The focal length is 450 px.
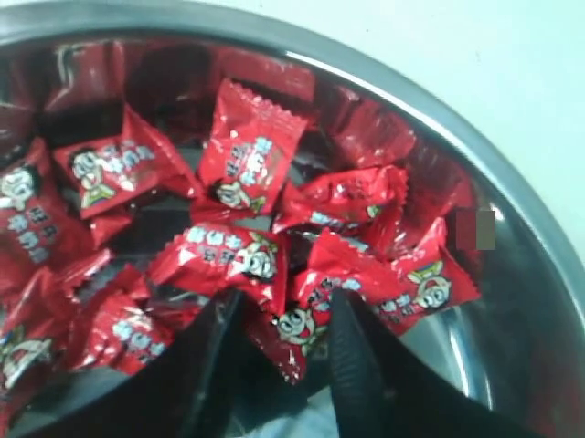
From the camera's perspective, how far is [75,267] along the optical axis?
4.76 inches

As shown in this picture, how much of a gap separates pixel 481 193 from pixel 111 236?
0.102 metres

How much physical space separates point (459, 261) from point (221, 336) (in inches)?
3.39

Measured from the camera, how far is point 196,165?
13.2 cm

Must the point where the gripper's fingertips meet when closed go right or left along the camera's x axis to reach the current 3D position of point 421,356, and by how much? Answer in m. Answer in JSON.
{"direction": "right", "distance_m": 0.044}

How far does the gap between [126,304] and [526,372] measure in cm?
11.9

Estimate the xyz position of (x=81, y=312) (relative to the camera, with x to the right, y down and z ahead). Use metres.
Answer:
(-0.055, 0.029, 0.119)

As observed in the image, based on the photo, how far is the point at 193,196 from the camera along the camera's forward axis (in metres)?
0.129

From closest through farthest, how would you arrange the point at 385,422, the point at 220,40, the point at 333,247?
the point at 385,422 → the point at 220,40 → the point at 333,247

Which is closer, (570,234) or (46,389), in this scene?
(46,389)

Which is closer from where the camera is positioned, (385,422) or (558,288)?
(385,422)

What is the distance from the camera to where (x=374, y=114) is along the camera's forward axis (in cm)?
12.3

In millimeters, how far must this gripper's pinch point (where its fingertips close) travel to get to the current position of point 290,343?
7

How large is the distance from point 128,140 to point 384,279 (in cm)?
8.1

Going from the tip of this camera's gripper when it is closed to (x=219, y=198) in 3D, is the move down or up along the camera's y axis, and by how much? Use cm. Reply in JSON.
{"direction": "up", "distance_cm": 3.3}

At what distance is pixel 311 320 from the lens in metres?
0.123

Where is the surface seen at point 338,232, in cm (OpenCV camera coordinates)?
(1.4, 0.9, 13.4)

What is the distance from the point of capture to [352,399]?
92 mm

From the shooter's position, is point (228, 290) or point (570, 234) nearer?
point (228, 290)

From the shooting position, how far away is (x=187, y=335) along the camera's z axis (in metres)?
0.089

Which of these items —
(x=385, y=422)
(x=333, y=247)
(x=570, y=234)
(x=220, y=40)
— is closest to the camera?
(x=385, y=422)

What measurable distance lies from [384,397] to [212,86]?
0.290ft

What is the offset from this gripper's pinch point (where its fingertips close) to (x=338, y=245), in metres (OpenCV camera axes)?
(0.014, -0.019, 0.008)

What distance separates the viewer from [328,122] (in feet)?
0.439

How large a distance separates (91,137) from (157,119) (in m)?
0.018

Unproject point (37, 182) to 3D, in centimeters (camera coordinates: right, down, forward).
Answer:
(-6.4, -0.5, 11.5)

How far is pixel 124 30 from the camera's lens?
0.098m
